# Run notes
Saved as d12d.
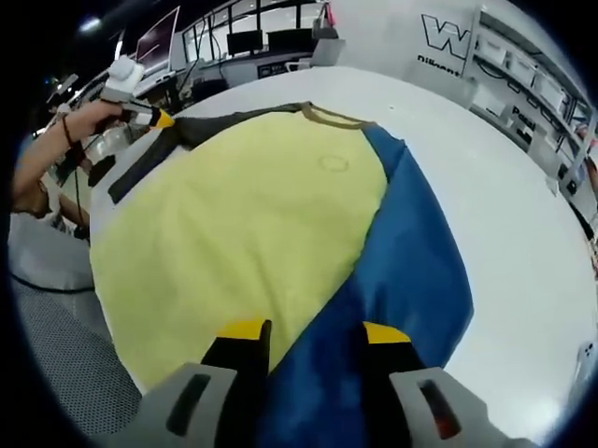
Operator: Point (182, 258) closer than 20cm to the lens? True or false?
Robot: True
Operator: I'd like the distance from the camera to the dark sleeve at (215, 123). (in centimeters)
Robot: 27.9cm
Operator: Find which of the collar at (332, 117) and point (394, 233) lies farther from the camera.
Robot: The collar at (332, 117)
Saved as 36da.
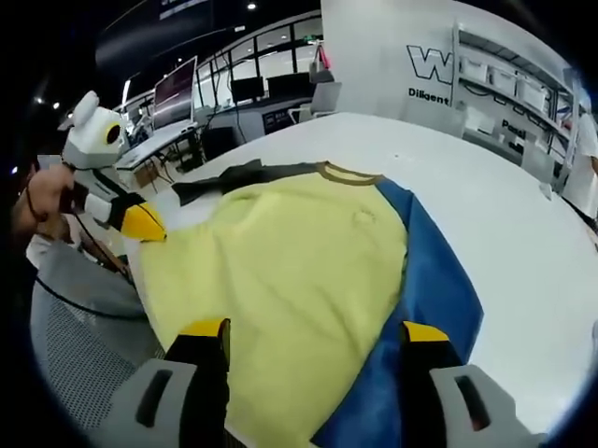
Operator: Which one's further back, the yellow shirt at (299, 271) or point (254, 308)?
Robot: The yellow shirt at (299, 271)
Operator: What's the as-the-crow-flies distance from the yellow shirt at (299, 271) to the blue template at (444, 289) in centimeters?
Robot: 16.7cm
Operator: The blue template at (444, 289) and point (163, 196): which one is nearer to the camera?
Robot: The blue template at (444, 289)
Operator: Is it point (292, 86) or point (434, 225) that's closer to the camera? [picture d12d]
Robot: Point (434, 225)
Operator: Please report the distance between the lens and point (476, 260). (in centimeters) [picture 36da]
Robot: 20.1cm
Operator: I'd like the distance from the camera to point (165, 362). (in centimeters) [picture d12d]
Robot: 9.3cm
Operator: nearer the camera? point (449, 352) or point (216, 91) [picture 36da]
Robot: Point (449, 352)
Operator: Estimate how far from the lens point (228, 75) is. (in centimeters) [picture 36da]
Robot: 330.7cm
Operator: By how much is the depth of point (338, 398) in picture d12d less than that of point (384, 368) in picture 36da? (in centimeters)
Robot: 4.8cm
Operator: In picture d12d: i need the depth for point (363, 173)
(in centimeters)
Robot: 20.2cm
